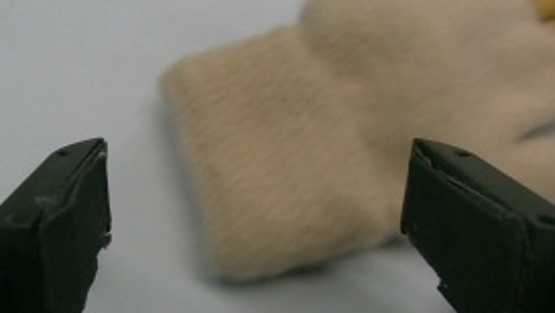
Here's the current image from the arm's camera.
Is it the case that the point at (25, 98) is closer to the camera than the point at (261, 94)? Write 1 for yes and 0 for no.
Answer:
0
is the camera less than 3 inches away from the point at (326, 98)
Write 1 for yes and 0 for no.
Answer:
0
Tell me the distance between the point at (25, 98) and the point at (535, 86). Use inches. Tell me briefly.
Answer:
The distance is about 7.1 inches.
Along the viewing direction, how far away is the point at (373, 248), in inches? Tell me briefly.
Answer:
Its depth is about 5.4 inches.
